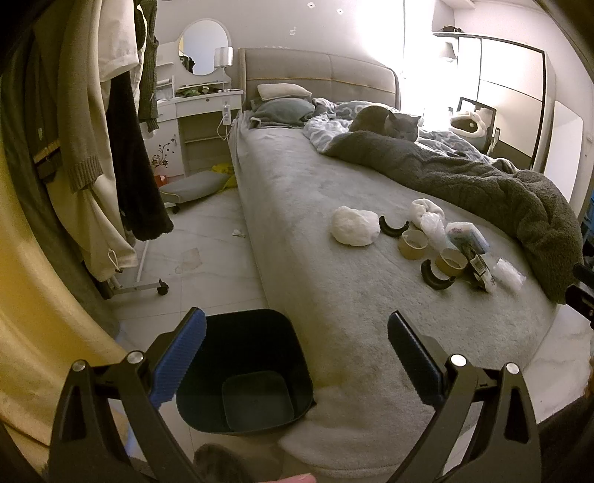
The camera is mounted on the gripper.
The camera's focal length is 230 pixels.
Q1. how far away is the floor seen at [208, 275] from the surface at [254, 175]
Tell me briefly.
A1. Best guess: 41.9 cm.

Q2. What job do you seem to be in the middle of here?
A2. Probably clearing clutter off the bed

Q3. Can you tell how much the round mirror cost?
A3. No, I can't tell its price by looking.

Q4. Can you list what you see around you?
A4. I see a bed with pillows, blankets, a grey cat and some small clutter, plus a dark bin, hanging clothes, a vanity with a round mirror, and a wardrobe.

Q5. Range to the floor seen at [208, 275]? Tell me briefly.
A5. Depth: 84.6 cm.

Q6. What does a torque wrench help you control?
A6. How tightly a bolt is turned

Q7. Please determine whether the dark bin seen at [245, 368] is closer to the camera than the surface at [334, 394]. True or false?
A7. false

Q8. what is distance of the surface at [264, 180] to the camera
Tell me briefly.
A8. Close to 61.9 cm.

